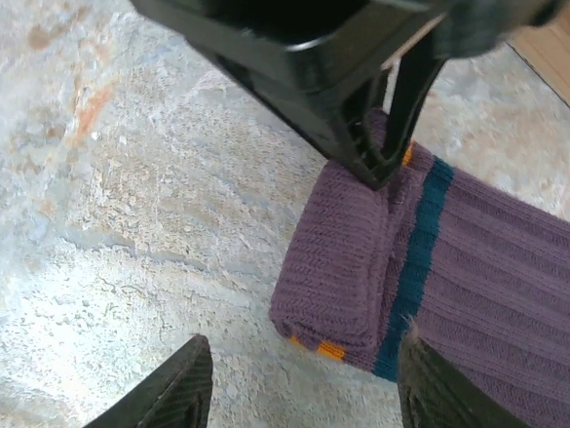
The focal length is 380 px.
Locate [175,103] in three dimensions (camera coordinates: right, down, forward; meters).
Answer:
(-0.046, -0.046, 0.161)

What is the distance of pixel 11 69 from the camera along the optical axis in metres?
0.16

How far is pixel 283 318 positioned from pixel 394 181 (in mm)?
70

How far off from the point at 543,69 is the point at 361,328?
0.518ft

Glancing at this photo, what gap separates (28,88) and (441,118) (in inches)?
6.95

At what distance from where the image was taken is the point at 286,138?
0.527ft

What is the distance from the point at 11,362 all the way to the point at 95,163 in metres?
0.07

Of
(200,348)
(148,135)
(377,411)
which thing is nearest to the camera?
(200,348)

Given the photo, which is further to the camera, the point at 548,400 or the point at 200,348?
the point at 548,400

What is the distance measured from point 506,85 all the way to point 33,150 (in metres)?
0.21

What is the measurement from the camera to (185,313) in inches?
5.35

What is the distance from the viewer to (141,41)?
169 millimetres

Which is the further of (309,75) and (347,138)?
(347,138)

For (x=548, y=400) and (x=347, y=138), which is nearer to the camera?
(x=347, y=138)

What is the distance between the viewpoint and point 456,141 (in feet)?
0.55

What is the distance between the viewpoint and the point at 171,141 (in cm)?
15.6

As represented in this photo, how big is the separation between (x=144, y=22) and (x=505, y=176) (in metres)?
0.17

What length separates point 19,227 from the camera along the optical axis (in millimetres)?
140

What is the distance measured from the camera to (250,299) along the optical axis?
0.14 m

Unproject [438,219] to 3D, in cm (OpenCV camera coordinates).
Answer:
(6.2, 0.2, 15.2)

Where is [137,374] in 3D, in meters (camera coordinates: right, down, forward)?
(-0.049, 0.054, 0.129)

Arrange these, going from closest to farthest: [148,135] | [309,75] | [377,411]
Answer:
[309,75] → [377,411] → [148,135]

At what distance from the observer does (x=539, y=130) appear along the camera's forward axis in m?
0.17
